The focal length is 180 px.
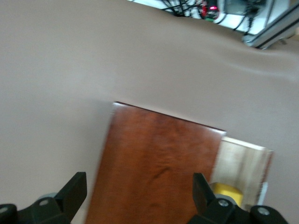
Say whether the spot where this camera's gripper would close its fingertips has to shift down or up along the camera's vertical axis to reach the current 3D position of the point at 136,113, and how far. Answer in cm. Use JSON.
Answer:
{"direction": "up", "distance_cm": 6.4}

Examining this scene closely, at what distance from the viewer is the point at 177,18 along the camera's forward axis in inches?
24.26

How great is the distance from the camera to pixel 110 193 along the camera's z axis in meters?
0.416

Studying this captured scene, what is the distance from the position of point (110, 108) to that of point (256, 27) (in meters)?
0.553

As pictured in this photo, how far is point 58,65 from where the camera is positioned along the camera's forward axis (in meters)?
0.641

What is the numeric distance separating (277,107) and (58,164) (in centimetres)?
78.1

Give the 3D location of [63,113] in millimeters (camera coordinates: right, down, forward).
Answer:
(-313, -1, 641)

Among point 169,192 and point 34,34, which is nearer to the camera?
point 169,192

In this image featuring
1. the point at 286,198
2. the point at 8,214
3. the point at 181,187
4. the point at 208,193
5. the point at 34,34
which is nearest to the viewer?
the point at 8,214

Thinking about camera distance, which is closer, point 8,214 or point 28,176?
point 8,214

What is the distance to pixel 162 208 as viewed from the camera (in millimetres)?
409

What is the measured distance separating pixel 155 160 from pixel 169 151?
0.126ft

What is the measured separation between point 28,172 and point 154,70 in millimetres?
578

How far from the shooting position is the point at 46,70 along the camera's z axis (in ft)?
2.109

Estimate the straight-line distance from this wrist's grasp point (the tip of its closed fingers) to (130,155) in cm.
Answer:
25.3

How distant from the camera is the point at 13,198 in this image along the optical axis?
65.2 cm

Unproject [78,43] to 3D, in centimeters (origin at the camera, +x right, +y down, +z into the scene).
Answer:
(-25.7, -24.9, 63.6)

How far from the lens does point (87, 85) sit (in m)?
0.635

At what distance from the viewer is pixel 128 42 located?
62.6cm

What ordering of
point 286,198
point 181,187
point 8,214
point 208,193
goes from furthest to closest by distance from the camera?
point 286,198
point 181,187
point 208,193
point 8,214

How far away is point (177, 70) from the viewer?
61.7cm

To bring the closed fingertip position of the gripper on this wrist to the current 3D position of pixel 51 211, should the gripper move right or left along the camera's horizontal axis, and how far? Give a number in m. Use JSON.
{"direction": "left", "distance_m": 0.044}

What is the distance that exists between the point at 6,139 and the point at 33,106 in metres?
0.157

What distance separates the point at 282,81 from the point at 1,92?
986mm

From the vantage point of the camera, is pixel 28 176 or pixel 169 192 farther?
pixel 28 176

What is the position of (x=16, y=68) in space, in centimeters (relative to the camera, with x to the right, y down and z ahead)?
(-48.8, -16.5, 64.9)

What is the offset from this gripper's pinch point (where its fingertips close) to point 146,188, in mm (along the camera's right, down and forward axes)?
(0, 108, 247)
